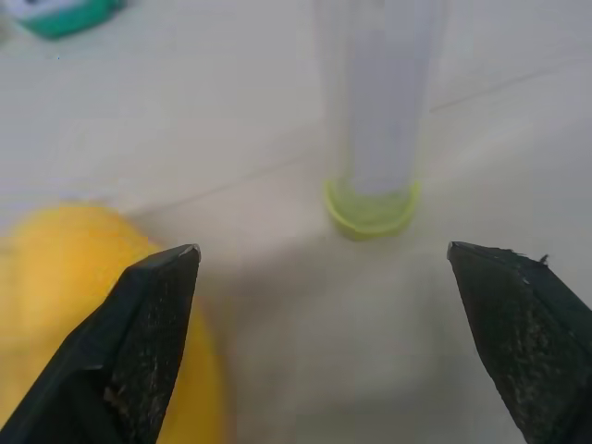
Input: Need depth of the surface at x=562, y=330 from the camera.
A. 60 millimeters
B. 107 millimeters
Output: A. 60 millimeters
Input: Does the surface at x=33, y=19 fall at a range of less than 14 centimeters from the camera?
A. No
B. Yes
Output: A. No
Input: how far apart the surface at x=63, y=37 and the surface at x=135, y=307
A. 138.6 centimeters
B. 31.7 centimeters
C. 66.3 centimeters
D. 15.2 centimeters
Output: B. 31.7 centimeters
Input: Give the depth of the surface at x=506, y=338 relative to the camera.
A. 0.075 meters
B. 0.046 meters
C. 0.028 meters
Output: A. 0.075 meters
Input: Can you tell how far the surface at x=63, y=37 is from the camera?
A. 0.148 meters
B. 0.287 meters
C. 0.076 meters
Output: B. 0.287 meters
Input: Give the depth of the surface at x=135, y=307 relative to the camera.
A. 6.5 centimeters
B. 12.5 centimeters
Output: A. 6.5 centimeters
